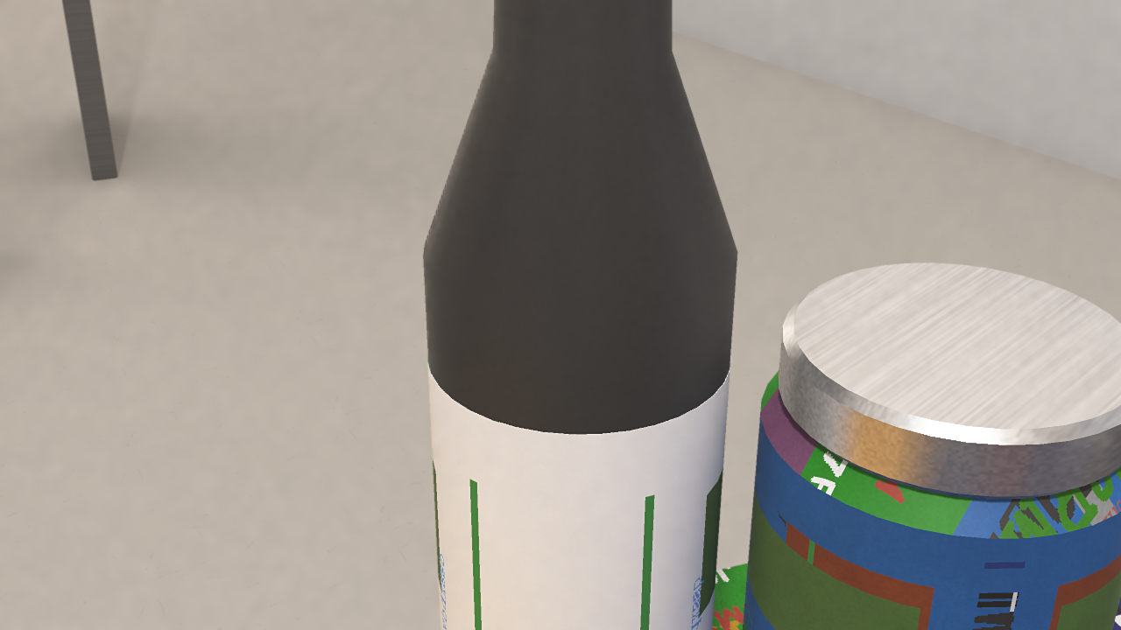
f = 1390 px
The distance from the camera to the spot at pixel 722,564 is 1.76 meters.
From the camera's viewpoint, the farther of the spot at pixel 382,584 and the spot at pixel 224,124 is the spot at pixel 224,124.
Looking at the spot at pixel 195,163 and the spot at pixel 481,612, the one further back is the spot at pixel 195,163.
